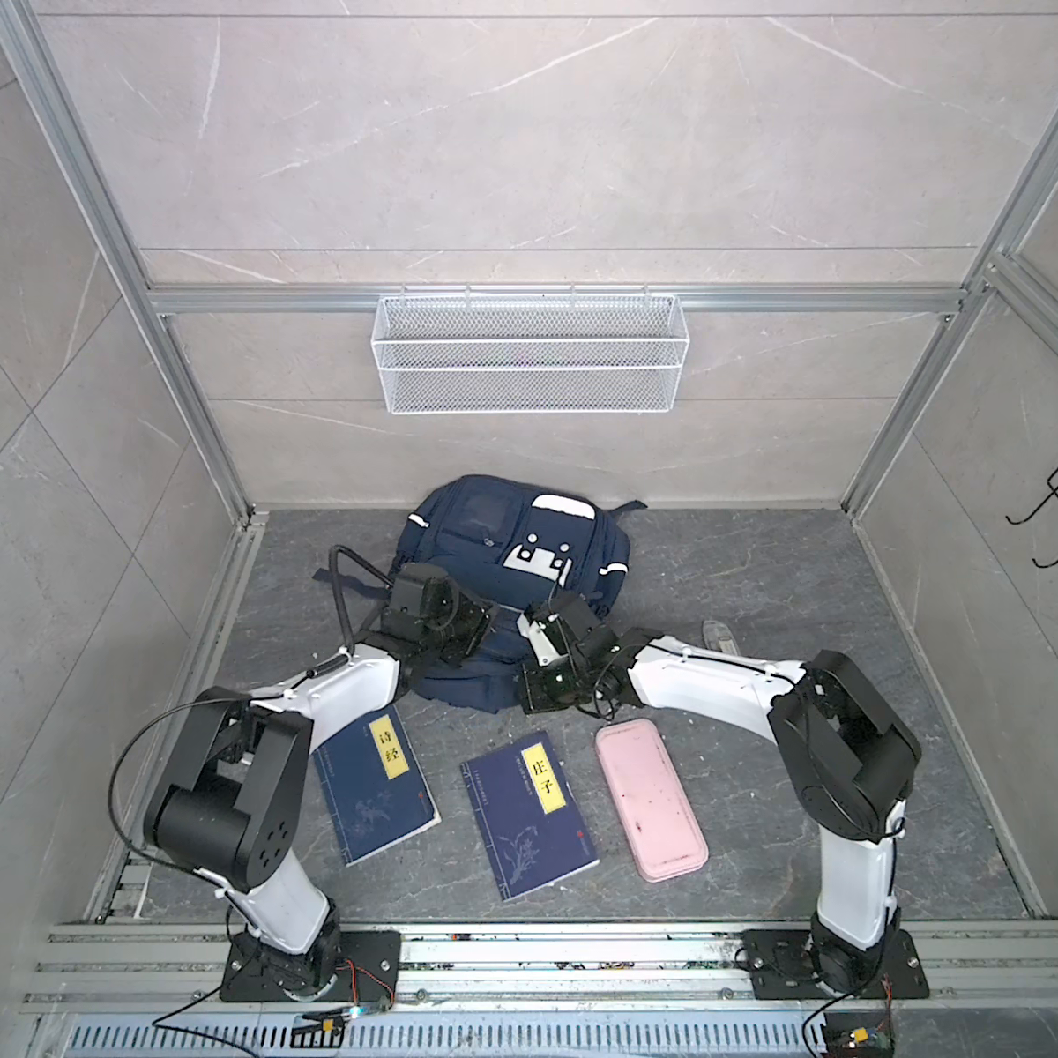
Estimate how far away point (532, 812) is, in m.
0.858
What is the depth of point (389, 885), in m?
0.813
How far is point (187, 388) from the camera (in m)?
1.032
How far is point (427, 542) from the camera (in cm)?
111.7
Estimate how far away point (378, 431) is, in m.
1.139
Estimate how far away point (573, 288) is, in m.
0.924
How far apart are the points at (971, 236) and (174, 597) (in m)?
1.292
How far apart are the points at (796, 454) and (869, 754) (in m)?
0.784
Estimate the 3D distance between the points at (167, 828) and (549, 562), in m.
0.721
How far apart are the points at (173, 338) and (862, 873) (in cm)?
112.3
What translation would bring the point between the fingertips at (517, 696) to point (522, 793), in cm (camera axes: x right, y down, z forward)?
0.6, 12.0, -5.6
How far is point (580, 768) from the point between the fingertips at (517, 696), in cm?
13.2
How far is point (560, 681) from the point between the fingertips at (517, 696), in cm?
14.2
